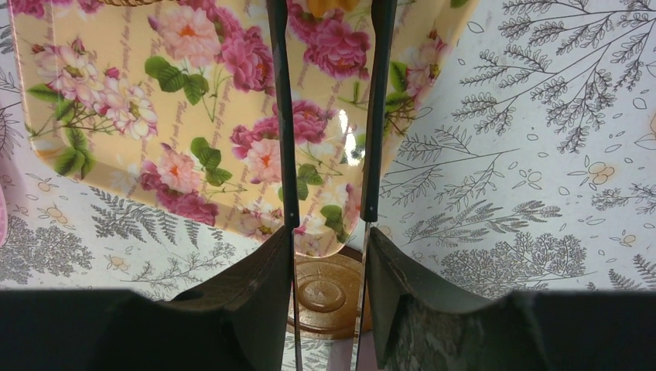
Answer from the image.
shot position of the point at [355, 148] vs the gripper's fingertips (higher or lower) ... Higher.
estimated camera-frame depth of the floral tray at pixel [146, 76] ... 19.2cm.
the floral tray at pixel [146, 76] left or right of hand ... Left.
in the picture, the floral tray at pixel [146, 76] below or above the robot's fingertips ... Above.
